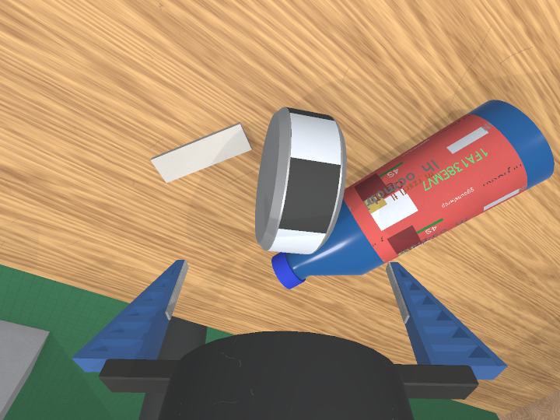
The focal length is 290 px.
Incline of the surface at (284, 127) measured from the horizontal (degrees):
76
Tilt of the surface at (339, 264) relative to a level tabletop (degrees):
27
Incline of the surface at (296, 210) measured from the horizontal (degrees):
9
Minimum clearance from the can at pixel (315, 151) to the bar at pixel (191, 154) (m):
0.008
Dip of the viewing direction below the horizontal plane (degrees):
55
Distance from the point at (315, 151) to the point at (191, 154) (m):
0.101
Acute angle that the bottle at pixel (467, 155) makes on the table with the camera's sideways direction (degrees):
35
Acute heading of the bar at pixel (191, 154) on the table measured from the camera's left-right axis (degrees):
20
